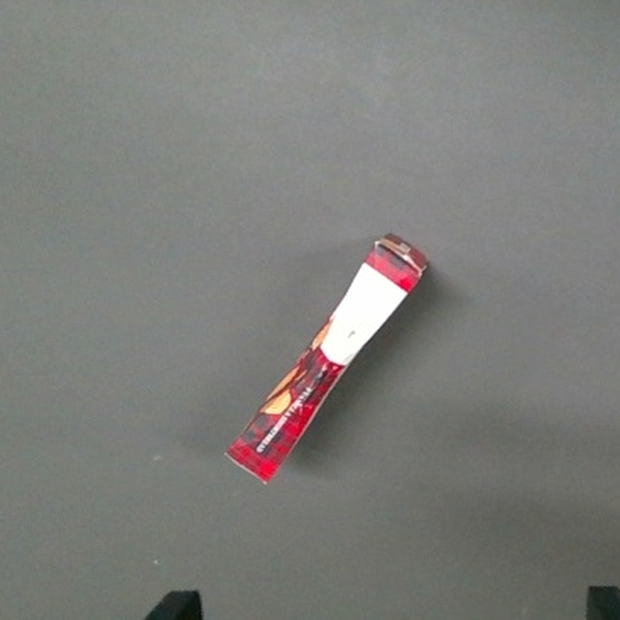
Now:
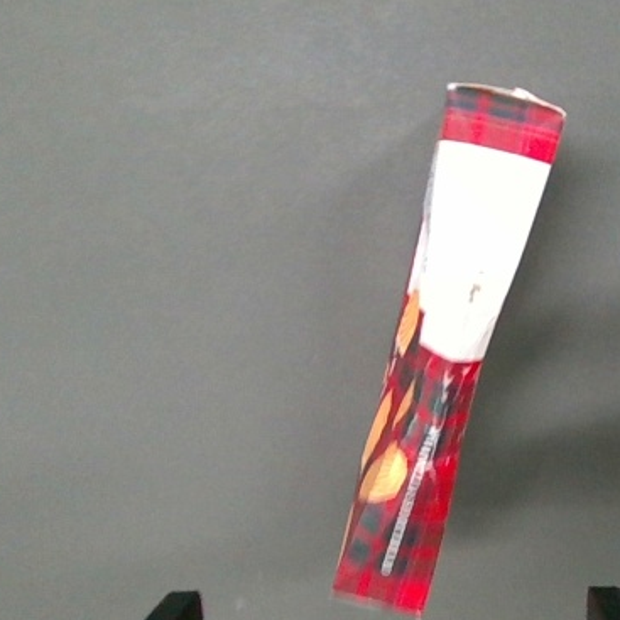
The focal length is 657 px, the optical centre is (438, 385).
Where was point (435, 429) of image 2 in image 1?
[309, 389]
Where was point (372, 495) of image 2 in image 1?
[267, 411]
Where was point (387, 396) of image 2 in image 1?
[297, 367]
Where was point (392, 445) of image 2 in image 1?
[287, 390]
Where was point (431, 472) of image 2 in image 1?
[300, 408]
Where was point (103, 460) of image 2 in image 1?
[115, 339]
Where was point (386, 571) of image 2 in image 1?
[258, 450]
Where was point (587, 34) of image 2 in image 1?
[469, 230]
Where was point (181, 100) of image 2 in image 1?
[251, 170]
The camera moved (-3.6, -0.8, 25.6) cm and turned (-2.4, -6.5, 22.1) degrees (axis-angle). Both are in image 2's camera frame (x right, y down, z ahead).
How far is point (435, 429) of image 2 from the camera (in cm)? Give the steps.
In image 1: (309, 389)
Lens distortion: small
With the camera's turn undone = (309, 389) rotated by (2.4, 6.5, -22.1) degrees = (389, 396)
Shift in x = 389 - 435 = -46 px
Pixels from centre = 389 - 438 = -49 px
Depth = (focal length × move right - pixels from centre × move ahead) / shift = (657 × (-3.6) - (-49) × 25.6) / (-46) = (-2365.2 - (-1254.4)) / (-46) = -1110.8 / (-46) = 24.1 cm
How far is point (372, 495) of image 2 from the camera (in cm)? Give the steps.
In image 1: (267, 411)
Lens distortion: small
With the camera's turn undone = (267, 411) rotated by (2.4, 6.5, -22.1) degrees = (360, 431)
Shift in y = 431 - 495 = -64 px
Pixels from centre = 431 - 385 = 46 px
Depth = (focal length × move down - pixels from centre × move ahead) / shift = (657 × (-0.8) - 46 × 25.6) / (-64) = (-525.6 - 1177.6) / (-64) = -1703.2 / (-64) = 26.6 cm
